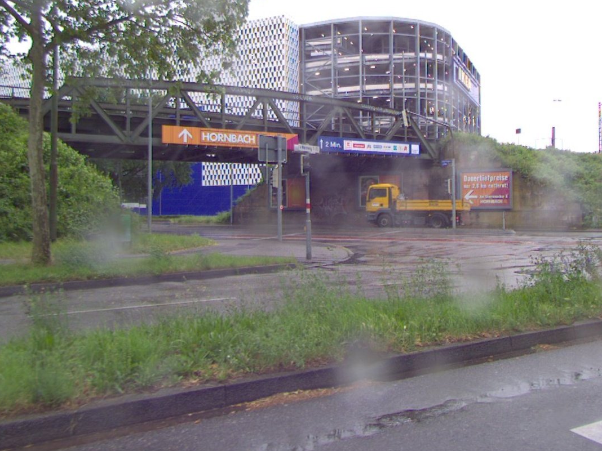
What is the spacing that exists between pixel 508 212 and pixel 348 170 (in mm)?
12897

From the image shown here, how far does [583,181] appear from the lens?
41.7 m

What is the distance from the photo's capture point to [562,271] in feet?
25.5

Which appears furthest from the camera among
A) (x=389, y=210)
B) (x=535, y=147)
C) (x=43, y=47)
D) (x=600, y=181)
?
(x=535, y=147)

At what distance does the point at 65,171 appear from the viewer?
24.8m

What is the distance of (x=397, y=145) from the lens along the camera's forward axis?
134ft

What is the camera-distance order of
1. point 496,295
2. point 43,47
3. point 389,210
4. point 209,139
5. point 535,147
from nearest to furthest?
point 496,295, point 43,47, point 209,139, point 389,210, point 535,147

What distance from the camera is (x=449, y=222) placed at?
3428 cm

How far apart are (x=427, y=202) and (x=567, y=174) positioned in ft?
37.3

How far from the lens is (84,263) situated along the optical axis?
12.0 meters

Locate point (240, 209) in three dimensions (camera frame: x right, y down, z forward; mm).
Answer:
(-5379, -1383, 50262)

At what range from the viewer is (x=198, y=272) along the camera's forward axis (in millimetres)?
12806

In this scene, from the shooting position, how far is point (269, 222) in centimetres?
3953

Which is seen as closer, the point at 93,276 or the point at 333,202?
the point at 93,276

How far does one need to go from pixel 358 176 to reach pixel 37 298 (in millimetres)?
34629

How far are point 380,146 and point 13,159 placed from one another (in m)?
24.3

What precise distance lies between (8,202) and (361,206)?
92.9 feet

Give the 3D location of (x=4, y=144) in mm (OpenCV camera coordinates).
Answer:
(-13788, -3648, 26173)

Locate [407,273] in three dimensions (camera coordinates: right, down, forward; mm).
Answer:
(1296, 551, 6733)

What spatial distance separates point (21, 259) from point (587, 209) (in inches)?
1445

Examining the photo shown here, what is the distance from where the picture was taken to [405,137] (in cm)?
4264

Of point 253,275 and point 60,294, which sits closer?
point 60,294

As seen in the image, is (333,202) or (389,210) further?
(333,202)
